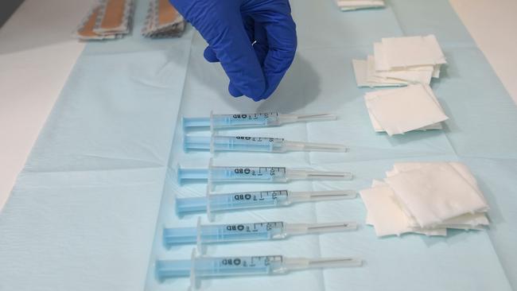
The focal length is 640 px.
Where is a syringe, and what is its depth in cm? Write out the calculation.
Position in the image: (246, 231)
Edges: (162, 238), (356, 225)
Size in pixels = √((356 − 162)² + (238 − 225)²) = 194 px
Actual size ≈ 12.3 cm
Depth = focal length × actual size ÷ size in pixels = 640 × 12.3 ÷ 194 = 40.6 cm
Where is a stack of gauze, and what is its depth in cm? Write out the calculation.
Position in the image: (425, 200)
Edges: (365, 202), (484, 199)
Size in pixels = √((484 − 365)² + (202 − 199)²) = 119 px
Actual size ≈ 7.4 cm
Depth = focal length × actual size ÷ size in pixels = 640 × 7.4 ÷ 119 = 39.8 cm
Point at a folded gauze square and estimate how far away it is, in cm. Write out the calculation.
Position in the image: (436, 194)
Edges: (386, 182), (486, 203)
Size in pixels = √((486 − 386)² + (203 − 182)²) = 102 px
Actual size ≈ 6.3 cm
Depth = focal length × actual size ÷ size in pixels = 640 × 6.3 ÷ 102 = 39.5 cm
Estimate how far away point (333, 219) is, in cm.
41.1
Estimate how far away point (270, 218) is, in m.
0.413
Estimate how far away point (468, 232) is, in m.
0.400
